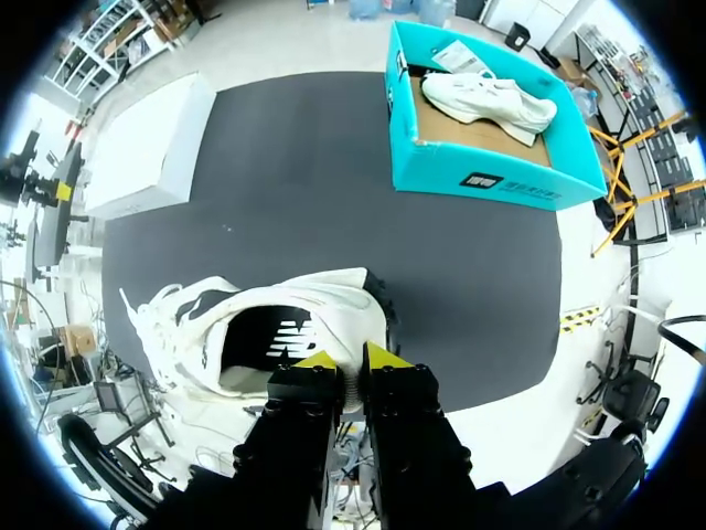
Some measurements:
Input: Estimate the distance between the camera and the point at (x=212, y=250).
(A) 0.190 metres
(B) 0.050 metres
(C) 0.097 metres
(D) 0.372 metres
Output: D
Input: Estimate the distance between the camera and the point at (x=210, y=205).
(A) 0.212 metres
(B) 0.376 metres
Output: B
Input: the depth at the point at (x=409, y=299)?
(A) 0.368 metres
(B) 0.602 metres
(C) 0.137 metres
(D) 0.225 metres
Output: A
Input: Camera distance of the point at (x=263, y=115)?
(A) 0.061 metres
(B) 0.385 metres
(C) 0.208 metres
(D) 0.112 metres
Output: B
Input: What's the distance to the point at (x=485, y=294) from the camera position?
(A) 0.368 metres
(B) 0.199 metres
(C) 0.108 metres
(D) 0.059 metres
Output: A
